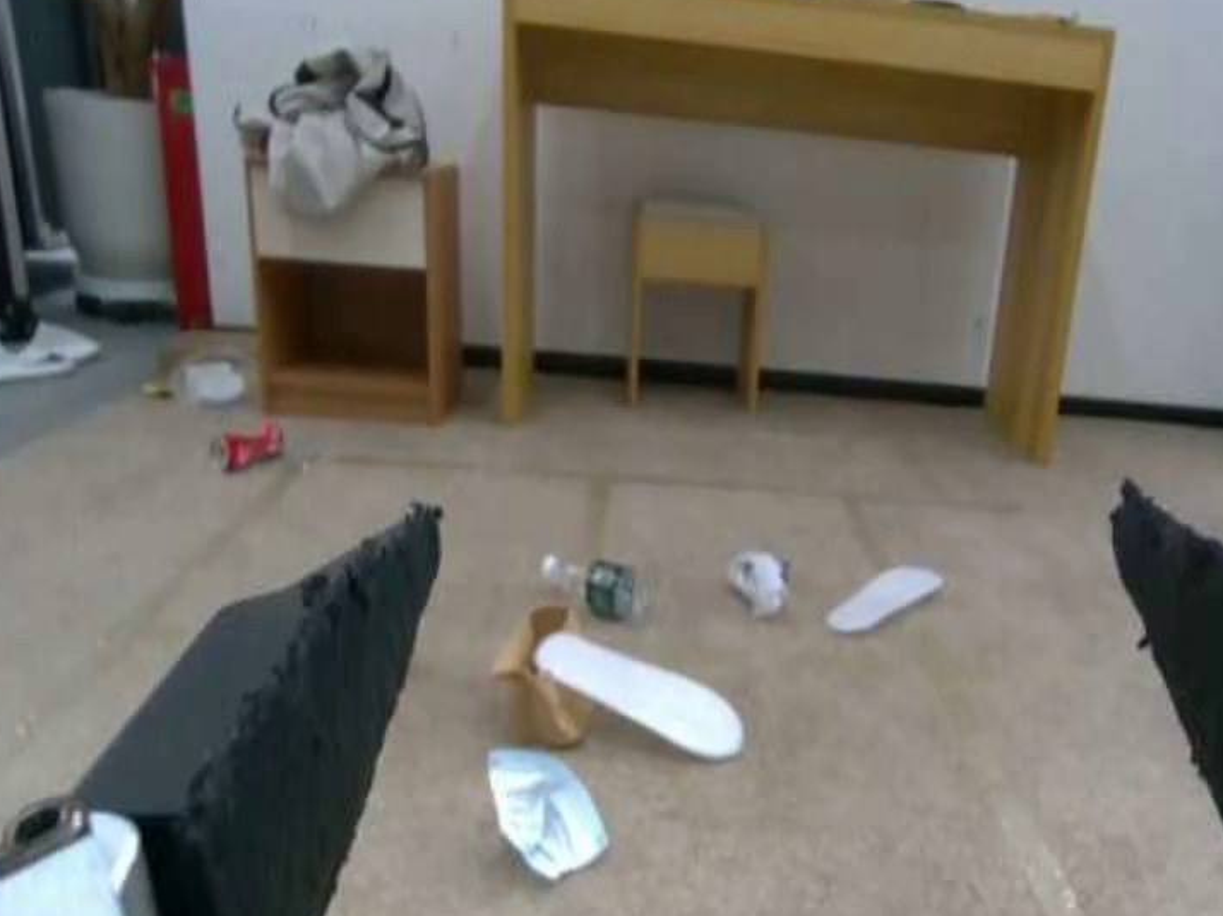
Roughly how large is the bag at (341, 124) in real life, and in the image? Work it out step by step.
Actual size ≈ 31.7 cm
Opposite edges: (269, 164), (407, 88)
Apparent size = √((407 - 269)² + (164 - 88)²) = 158 px
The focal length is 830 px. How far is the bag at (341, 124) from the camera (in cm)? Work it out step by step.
Distance from the camera = focal length × actual size / apparent size = 830 × 31.7 / 158 = 166.5 cm
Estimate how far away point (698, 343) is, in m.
2.43
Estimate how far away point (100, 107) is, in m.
2.29
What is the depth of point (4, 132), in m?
2.13
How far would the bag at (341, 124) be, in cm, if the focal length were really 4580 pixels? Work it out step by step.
Distance from the camera = focal length × actual size / apparent size = 4580 × 31.7 / 158 = 918.9 cm
